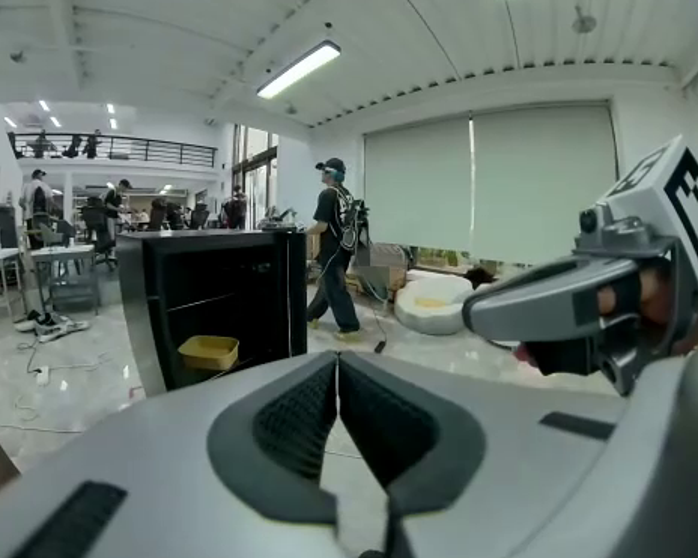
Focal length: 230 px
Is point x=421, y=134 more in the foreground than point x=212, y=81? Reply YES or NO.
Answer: NO
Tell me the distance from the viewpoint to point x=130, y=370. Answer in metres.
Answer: 1.28
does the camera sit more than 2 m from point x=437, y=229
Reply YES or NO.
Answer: YES
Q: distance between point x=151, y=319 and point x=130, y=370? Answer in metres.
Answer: 1.75
